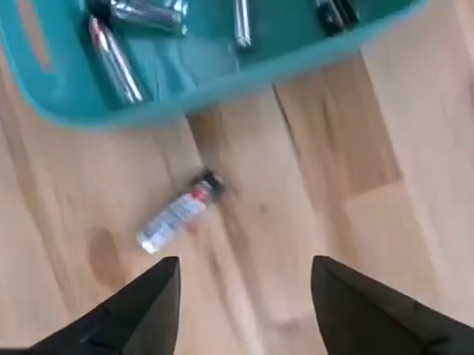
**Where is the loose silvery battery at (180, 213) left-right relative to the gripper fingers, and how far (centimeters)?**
Left: 3cm.

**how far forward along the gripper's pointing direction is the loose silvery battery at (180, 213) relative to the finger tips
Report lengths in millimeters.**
Around 81mm.

